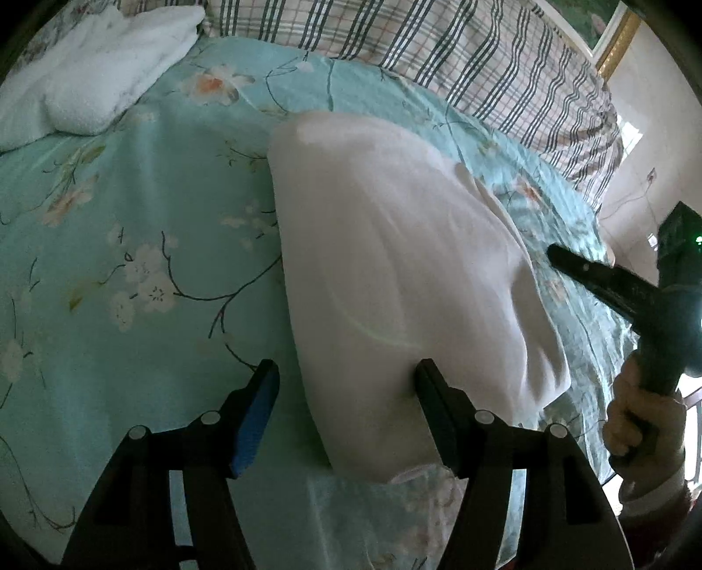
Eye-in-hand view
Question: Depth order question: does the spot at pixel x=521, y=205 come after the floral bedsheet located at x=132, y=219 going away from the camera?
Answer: Yes

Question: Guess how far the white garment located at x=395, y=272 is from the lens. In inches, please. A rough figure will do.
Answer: 5 inches

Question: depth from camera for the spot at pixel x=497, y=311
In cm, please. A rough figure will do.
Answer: 15 centimetres

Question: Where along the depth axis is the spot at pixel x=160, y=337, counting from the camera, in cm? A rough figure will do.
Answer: 12 centimetres

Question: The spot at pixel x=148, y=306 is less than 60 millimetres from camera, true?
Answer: No

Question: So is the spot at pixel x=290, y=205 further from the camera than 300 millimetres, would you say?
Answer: No

